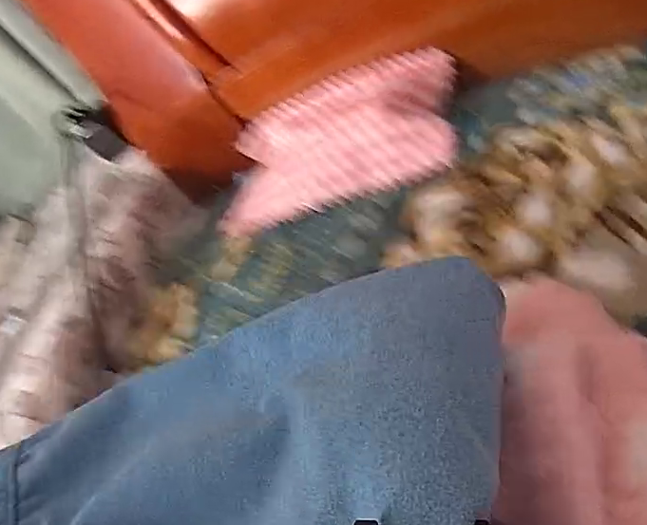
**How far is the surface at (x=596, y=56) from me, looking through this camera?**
That's 42.4 centimetres.

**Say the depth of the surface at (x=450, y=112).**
The surface at (x=450, y=112) sits about 47.7 centimetres away.

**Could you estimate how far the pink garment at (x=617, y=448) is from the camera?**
15.2 centimetres, roughly.

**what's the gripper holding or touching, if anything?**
Looks like blue fabric

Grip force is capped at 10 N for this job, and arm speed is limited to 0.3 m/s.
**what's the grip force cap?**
The grip force cap is 10 N.

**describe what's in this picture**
A blurry close-up of blue and pink fabrics on a patterned surface, with a pink striped cloth beside something shiny and orange-red.

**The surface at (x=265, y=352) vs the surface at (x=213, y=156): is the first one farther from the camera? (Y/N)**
N.

